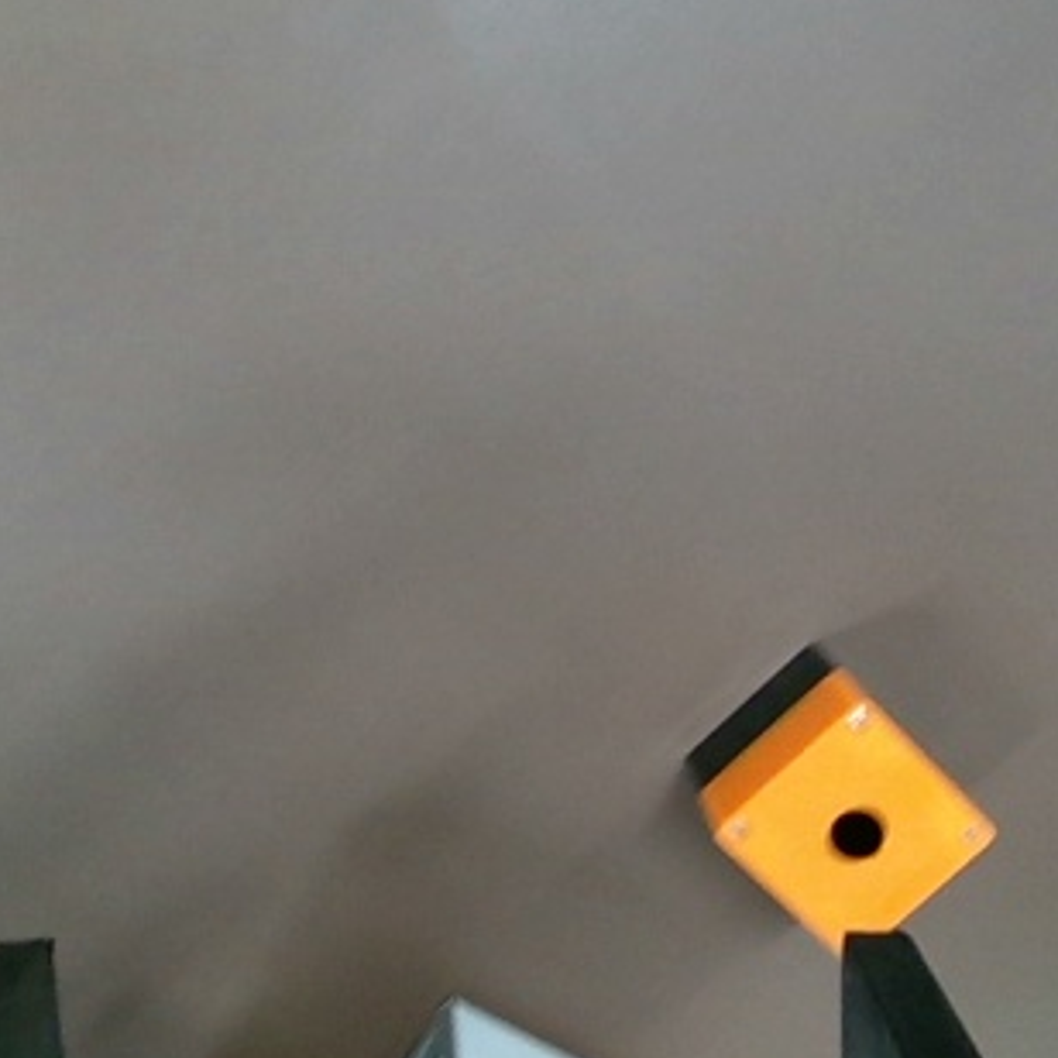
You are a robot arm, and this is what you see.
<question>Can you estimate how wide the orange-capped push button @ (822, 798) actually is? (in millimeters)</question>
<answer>That'd be about 96 millimeters.</answer>
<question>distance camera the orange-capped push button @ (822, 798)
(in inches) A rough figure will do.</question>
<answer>Maybe 19 inches.</answer>
